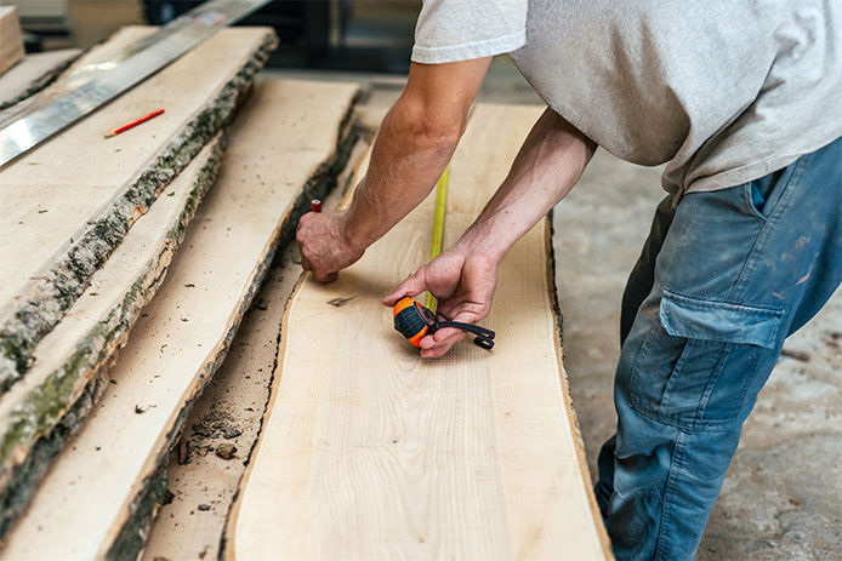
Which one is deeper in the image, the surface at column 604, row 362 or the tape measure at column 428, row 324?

the surface at column 604, row 362

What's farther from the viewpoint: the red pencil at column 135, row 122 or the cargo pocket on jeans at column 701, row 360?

the red pencil

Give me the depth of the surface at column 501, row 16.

1.30 m

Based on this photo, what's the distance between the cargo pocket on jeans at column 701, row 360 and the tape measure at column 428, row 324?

0.34 m

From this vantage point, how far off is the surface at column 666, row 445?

1.52 m

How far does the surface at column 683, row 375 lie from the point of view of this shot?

1.47 m

